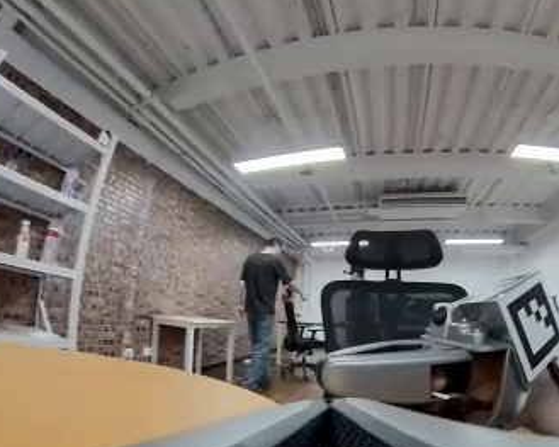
Is the spot at <121, 240> farther from the camera than the spot at <418, 133>?
a. No b. Yes
Answer: a
the camera and the spot at <405, 361> more than 0.3 metres apart?
a. No b. Yes
Answer: a
Let me know the depth of the spot at <157, 361>.
a. 2.40 metres b. 8.83 metres c. 5.72 metres d. 3.71 metres
Answer: a
Which is nearer to us in this shot, the spot at <259, 405> or the spot at <145, 170>?
a. the spot at <259, 405> b. the spot at <145, 170>
Answer: a
I'd like the distance from the camera to the spot at <547, 243>.
a. 5.73 metres b. 3.10 metres
Answer: b
Judging from the image, how far is the spot at <145, 170> from the spot at <259, 405>?
a. 4.45 metres b. 2.90 metres
Answer: b
